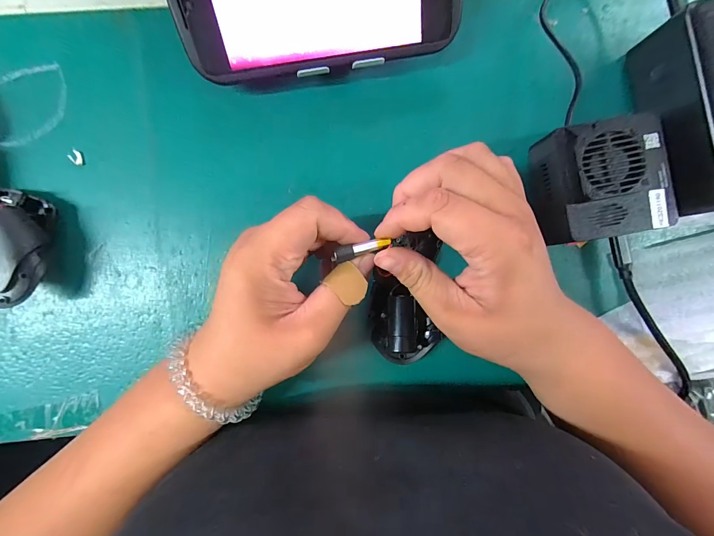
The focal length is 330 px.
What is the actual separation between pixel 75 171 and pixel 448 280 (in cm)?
26.7

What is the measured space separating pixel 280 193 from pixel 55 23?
198 mm

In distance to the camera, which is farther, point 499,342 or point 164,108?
point 164,108

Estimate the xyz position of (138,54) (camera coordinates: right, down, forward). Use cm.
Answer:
(-15.5, -15.1, 23.6)

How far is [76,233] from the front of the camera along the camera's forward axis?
0.237 m

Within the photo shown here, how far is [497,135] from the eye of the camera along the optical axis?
24.7cm

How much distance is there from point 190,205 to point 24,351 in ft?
0.520

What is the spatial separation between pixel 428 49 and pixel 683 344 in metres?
0.276

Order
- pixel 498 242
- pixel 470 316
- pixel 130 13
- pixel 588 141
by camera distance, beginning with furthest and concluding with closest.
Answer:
pixel 130 13, pixel 588 141, pixel 470 316, pixel 498 242

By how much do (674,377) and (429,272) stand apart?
0.229 metres

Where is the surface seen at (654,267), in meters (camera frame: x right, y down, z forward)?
(0.220, 0.000, 0.247)

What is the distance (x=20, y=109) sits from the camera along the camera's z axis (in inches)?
9.30

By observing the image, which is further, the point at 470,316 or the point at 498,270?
the point at 470,316

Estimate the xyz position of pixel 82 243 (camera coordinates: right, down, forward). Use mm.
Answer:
(-195, -18, 237)

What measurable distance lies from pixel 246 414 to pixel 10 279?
0.171 metres

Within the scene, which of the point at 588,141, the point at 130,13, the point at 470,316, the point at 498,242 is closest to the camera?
the point at 498,242

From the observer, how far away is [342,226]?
0.164 metres

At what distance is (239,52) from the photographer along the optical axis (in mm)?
212

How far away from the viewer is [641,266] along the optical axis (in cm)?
24.7

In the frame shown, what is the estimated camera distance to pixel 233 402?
179 millimetres

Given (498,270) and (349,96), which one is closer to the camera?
(498,270)

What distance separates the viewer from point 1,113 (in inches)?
9.32

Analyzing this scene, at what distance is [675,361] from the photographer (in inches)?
9.61
